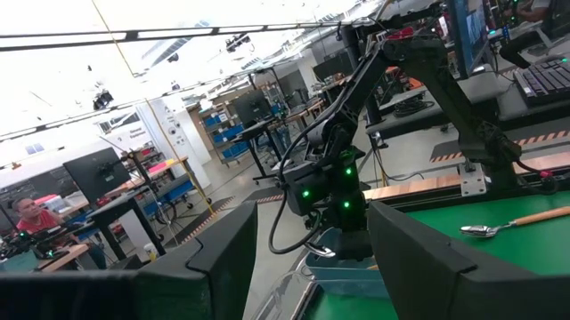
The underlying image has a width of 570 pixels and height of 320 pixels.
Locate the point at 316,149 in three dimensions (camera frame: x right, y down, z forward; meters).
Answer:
(0.050, -0.022, 0.498)

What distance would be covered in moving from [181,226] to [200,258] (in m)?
4.719

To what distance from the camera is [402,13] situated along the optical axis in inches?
43.94

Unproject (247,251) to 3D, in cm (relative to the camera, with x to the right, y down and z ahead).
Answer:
(-1.2, 2.7, 8.7)

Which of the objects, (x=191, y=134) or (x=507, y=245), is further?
(x=191, y=134)

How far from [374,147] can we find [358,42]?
0.430m

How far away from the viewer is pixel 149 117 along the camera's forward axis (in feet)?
16.453

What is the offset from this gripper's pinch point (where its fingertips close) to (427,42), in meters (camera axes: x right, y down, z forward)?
(0.237, -0.233, 0.398)

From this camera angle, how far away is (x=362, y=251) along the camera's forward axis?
17.79 inches

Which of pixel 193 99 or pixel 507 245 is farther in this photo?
pixel 193 99

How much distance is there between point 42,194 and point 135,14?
2757 mm

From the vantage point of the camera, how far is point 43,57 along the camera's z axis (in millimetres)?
3836

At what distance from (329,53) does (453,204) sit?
17.776 ft

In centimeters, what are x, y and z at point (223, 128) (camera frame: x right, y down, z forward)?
(-125.3, -67.7, 569.4)

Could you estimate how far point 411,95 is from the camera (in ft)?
4.073

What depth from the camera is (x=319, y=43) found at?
552.5 centimetres

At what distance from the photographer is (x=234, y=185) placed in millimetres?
5572

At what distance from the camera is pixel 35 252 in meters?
2.365

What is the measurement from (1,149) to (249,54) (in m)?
3.970

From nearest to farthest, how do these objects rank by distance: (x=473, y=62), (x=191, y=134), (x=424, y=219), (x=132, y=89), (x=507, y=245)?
1. (x=507, y=245)
2. (x=424, y=219)
3. (x=473, y=62)
4. (x=132, y=89)
5. (x=191, y=134)

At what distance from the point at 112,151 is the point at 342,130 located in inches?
129.82

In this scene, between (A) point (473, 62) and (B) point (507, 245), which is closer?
(B) point (507, 245)

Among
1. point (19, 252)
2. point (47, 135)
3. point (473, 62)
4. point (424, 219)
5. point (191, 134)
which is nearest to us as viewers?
point (424, 219)

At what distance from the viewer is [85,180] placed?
8.755ft

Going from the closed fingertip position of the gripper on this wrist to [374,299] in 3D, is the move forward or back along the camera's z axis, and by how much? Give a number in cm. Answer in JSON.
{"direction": "forward", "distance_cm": 41.4}

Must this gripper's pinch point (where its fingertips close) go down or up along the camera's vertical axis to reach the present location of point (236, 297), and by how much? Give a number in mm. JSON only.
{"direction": "down", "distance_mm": 18}

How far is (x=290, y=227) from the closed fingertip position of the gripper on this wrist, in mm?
3039
